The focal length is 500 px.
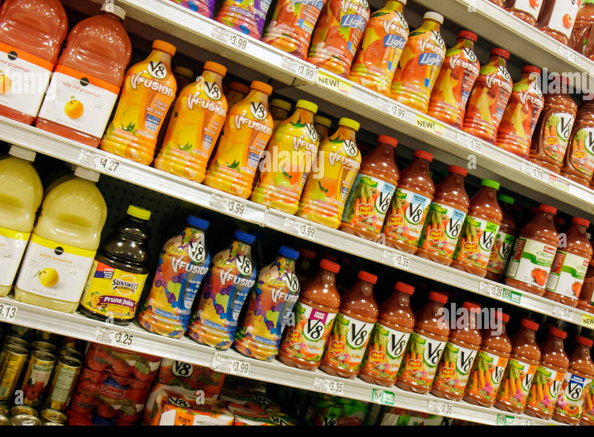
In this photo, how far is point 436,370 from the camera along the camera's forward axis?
7.35 feet

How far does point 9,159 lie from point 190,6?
2.52 ft

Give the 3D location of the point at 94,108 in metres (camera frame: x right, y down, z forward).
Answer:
(-0.64, -0.35, 1.54)

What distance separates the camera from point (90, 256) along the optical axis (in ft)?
5.33

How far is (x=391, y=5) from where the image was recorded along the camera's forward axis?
6.36ft

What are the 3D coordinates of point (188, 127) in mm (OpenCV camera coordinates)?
(-371, -313, 1678)

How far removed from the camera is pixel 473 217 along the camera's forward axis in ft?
7.13

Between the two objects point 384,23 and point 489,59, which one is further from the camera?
point 489,59

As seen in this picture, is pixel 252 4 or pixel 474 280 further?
pixel 474 280

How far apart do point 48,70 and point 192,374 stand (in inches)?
49.7

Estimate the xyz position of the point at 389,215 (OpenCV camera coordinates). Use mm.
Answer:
(378, -16, 2040)

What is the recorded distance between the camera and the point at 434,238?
2.09 m

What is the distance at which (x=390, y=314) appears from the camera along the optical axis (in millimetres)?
2101

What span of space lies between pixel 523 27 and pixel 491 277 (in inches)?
44.9

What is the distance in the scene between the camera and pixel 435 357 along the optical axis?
7.11ft

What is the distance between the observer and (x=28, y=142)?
1.43 m

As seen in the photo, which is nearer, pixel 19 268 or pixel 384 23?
pixel 19 268

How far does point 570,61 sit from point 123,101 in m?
1.88

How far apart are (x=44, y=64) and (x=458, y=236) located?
1.70m

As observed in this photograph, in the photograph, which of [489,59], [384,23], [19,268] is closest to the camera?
[19,268]

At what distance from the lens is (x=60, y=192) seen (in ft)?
5.27

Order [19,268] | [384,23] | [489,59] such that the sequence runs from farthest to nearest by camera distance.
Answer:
1. [489,59]
2. [384,23]
3. [19,268]
